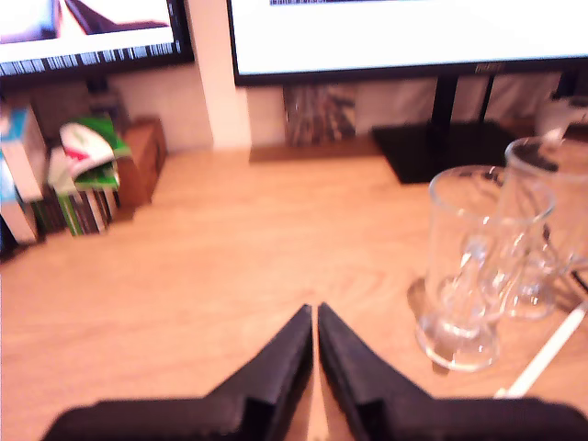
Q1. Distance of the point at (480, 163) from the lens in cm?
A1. about 50.7 cm

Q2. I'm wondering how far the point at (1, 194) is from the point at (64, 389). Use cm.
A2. about 19.5 cm

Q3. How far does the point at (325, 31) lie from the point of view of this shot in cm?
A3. about 42.6 cm

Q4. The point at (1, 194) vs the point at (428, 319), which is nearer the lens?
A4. the point at (428, 319)

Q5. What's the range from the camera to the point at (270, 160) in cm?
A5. about 54.9 cm

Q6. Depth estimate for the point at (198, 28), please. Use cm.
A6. about 50.3 cm

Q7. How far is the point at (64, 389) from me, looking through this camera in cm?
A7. about 25.6 cm

